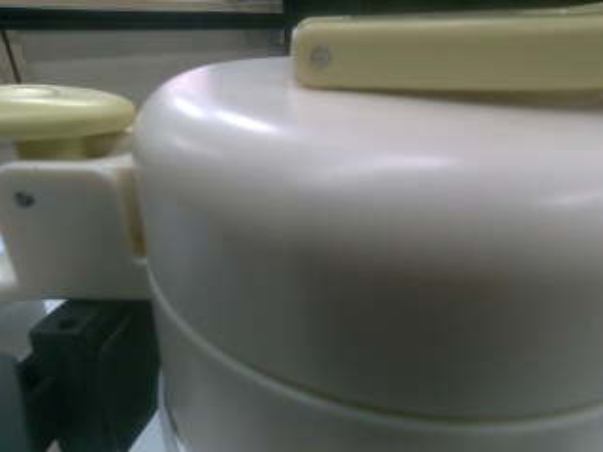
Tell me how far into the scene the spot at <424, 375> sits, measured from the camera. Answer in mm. approx. 47 mm
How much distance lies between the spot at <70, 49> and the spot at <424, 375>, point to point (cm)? approx. 148.0 cm
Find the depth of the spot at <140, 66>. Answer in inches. approx. 54.7 in
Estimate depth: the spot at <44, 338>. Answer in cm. approx. 6.5 cm
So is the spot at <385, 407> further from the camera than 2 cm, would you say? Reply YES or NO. YES
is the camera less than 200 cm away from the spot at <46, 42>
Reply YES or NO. YES
